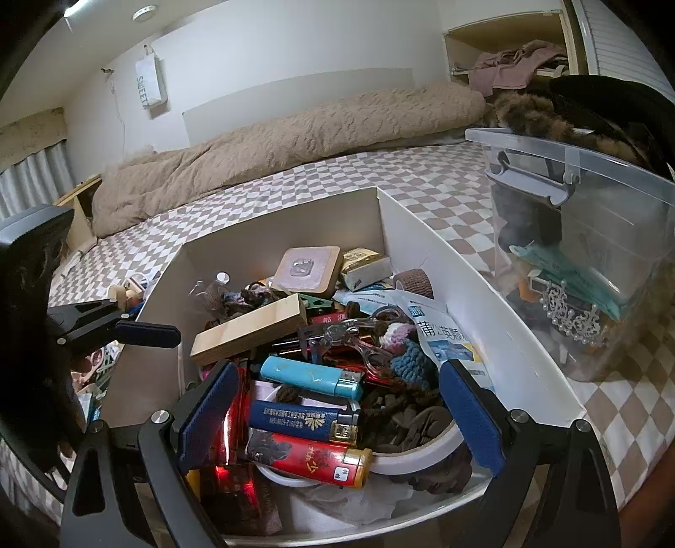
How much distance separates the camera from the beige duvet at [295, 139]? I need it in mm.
823 millimeters
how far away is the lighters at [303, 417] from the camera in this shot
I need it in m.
0.141 meters
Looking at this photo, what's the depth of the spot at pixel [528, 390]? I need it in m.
0.103 meters
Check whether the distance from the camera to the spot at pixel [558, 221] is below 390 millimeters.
yep
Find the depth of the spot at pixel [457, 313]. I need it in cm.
18.2 centimeters
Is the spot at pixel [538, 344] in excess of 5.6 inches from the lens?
nope
